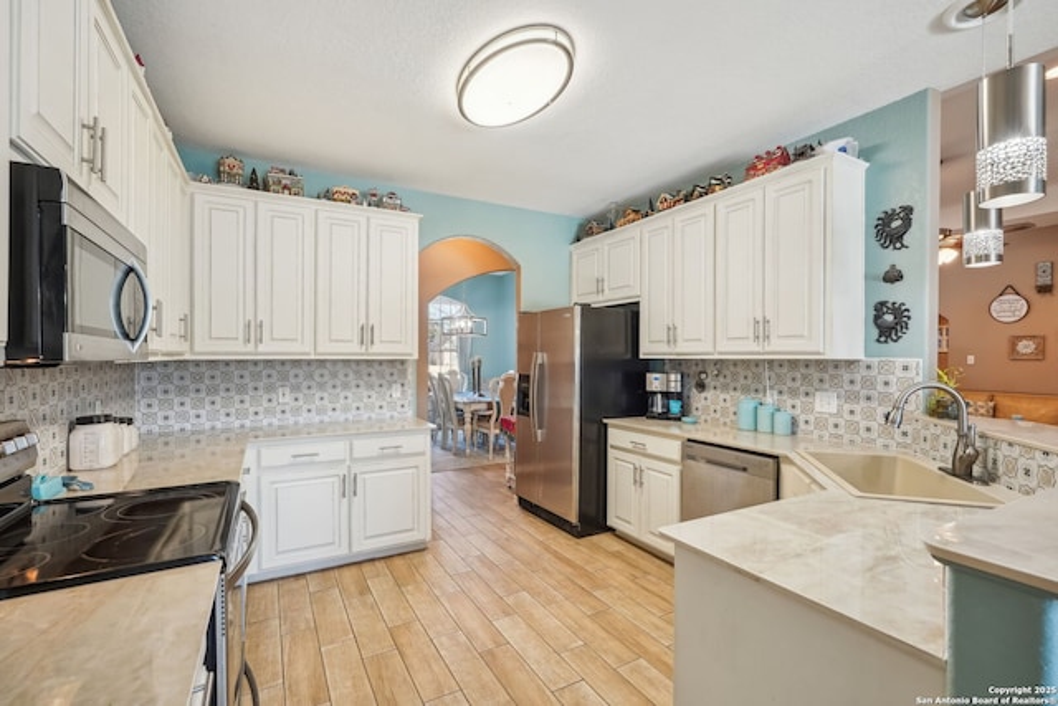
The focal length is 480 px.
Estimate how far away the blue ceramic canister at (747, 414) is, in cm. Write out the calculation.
Opposite edges: (749, 397), (745, 431)
True size ≈ 21.5 cm
Apparent size = √((749 - 745)² + (431 - 397)²) = 34 px
Depth = focal length · true size / apparent size = 480 · 21.5 / 34 = 303.5 cm
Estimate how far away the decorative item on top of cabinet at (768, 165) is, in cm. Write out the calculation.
Opposite edges: (744, 172), (790, 153)
True size ≈ 28.3 cm
Apparent size = √((790 - 744)² + (172 - 153)²) = 50 px
Depth = focal length · true size / apparent size = 480 · 28.3 / 50 = 271.7 cm
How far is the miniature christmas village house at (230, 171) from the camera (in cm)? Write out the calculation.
Opposite edges: (230, 154), (230, 184)
True size ≈ 18.3 cm
Apparent size = 184 - 154 = 30 px
Depth = focal length · true size / apparent size = 480 · 18.3 / 30 = 292.8 cm
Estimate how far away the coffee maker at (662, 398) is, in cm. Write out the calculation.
Opposite edges: (664, 372), (664, 418)
True size ≈ 34.2 cm
Apparent size = 418 - 372 = 46 px
Depth = focal length · true size / apparent size = 480 · 34.2 / 46 = 356.9 cm
